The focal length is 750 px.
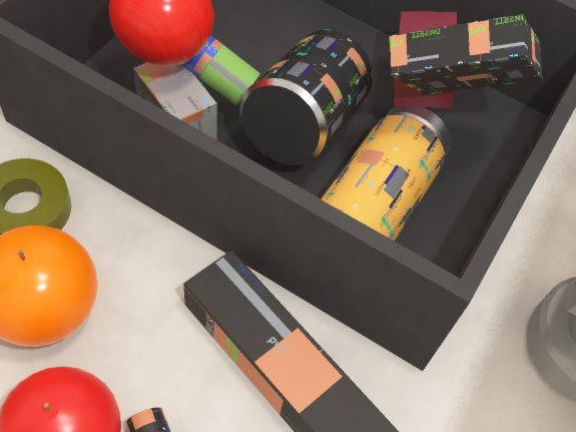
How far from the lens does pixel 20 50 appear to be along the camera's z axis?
535 millimetres

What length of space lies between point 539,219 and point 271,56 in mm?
283

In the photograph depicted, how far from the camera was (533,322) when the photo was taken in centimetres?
56.5

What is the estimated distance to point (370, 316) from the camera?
0.537m

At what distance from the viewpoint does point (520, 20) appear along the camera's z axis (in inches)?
18.82

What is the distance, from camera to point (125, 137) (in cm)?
54.4

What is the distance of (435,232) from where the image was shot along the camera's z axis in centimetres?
61.7

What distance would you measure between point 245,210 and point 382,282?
0.353ft

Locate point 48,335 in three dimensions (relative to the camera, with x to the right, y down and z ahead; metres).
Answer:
(-0.158, 0.079, 0.500)

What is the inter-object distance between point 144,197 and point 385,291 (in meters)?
0.215

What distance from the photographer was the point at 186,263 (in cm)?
58.6

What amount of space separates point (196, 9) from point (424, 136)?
198 mm

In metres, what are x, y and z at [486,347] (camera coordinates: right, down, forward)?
(0.152, 0.100, 0.570)

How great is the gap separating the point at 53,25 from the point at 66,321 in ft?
0.829

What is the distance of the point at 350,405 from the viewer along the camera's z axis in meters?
0.497

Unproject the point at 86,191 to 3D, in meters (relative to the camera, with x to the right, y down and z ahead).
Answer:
(-0.163, -0.019, 0.612)

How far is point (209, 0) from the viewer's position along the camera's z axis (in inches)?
21.59
